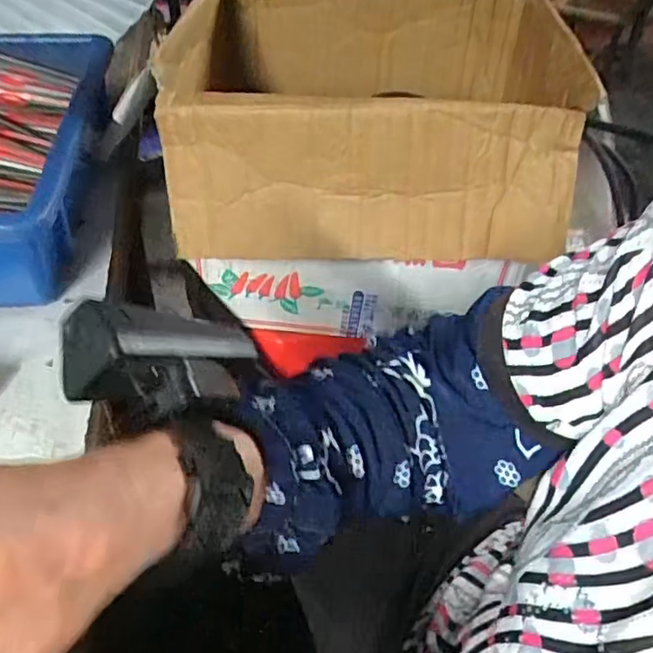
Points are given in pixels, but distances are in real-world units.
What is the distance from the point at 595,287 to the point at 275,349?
1.201 feet

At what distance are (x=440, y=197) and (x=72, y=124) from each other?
30.7 cm

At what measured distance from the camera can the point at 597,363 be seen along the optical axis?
0.240m

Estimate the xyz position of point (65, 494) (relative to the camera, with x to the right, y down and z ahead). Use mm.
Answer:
(-67, 43, 160)

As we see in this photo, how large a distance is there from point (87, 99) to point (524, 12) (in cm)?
40.7

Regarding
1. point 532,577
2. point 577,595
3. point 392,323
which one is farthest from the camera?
point 392,323

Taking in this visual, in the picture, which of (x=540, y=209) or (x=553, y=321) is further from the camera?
(x=540, y=209)

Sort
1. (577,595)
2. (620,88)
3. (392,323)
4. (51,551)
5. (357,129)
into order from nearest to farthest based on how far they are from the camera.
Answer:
(51,551)
(577,595)
(357,129)
(392,323)
(620,88)

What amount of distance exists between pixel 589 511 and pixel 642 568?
2.8 centimetres

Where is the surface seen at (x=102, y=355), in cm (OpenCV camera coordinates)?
(-7.2, 0.9, 20.1)

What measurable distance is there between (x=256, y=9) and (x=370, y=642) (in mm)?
566

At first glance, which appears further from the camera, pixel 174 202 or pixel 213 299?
pixel 213 299

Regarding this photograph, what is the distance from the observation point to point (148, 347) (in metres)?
0.209

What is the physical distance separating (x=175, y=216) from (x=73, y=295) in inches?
3.91

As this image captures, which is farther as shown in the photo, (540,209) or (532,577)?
(540,209)

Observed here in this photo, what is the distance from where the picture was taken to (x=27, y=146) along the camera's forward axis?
464 millimetres

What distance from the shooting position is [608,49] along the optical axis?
2.298 metres

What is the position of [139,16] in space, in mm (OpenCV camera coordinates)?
(-202, -335, 666)

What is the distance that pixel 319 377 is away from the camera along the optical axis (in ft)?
0.947

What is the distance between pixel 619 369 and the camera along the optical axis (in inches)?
9.18

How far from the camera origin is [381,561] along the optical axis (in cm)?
39.7

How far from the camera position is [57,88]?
1.698 feet

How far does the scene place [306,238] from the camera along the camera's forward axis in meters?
0.454
